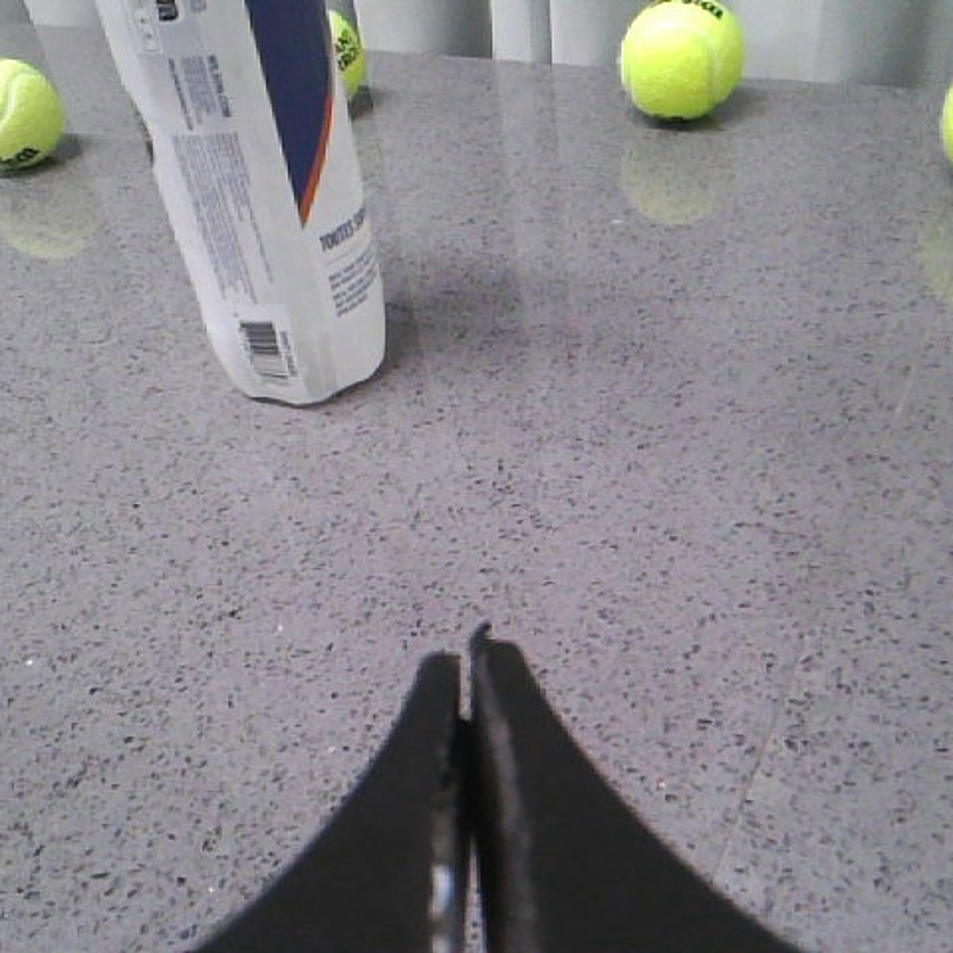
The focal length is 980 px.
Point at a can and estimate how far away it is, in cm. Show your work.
Location: (259, 199)
Opposite edges: (166, 211), (358, 168)
Size in pixels = sqrt((358 - 166)**2 + (211 - 168)**2) = 197 px
True size ~ 6.9 cm
Distance = focal length * true size / size in pixels = 980 * 6.9 / 197 = 34.3 cm
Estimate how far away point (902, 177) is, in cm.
48.5
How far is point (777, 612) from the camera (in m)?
0.292
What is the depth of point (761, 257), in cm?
44.5
